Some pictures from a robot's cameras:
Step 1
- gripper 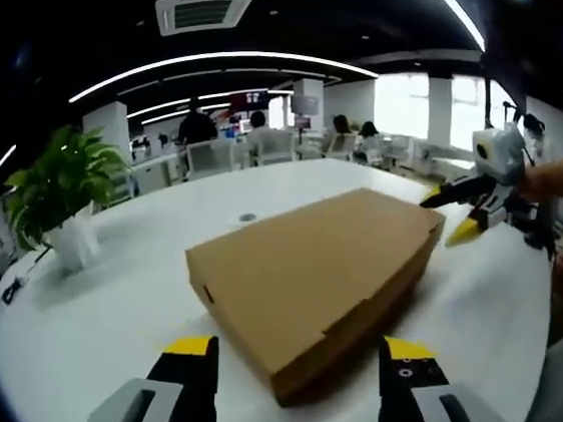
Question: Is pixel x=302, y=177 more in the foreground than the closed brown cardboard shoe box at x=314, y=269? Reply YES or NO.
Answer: NO

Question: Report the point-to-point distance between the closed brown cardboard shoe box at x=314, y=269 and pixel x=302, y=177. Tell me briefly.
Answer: Around 65.9 cm.

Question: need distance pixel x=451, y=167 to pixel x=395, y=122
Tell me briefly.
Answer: It's about 335.6 cm.

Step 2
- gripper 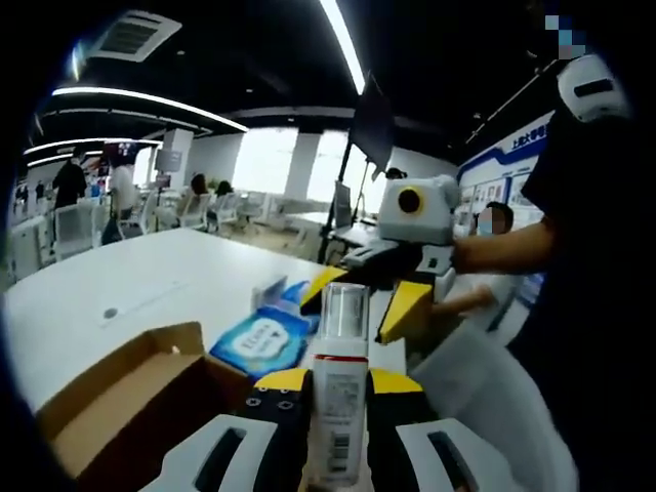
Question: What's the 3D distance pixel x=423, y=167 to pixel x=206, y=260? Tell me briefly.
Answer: It comes to 428.8 cm.

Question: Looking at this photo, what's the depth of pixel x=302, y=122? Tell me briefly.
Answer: Around 398.0 cm.

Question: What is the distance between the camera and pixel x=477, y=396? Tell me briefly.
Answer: 22.2 cm, roughly.

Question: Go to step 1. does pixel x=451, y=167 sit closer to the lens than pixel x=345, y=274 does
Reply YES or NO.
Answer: NO

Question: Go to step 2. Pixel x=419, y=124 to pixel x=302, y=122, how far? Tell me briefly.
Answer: ~254.8 cm

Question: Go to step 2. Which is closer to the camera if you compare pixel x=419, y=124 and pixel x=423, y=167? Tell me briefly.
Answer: Pixel x=419, y=124 is closer to the camera.

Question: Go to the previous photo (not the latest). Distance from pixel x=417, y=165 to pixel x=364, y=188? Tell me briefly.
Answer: Straight line: 454.9 cm.

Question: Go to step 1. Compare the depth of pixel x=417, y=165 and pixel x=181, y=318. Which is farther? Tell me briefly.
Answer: I'd go with pixel x=417, y=165.

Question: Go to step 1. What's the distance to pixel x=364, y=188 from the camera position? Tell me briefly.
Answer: It's roughly 33.7 cm from the lens.

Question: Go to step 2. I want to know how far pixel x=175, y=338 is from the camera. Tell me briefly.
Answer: Approximately 21.8 cm.

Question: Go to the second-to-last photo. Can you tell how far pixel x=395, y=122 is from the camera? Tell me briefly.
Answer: Its depth is about 428.9 cm.

